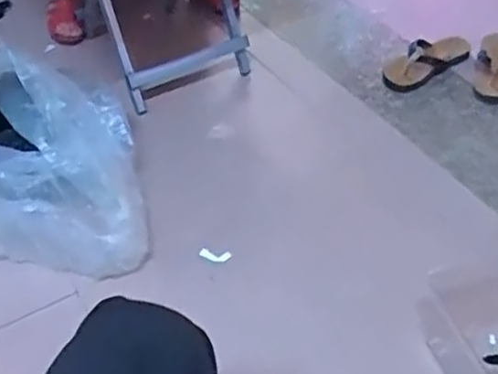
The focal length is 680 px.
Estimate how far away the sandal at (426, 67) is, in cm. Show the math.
Edge pixels: (384, 84), (464, 38)
Real size: about 20.3 cm
Size in the image = sqrt((464 - 384)^2 + (84 - 38)^2) = 92 px
Distance from the camera = focal length * real size / size in the image = 680 * 20.3 / 92 = 150.0 cm
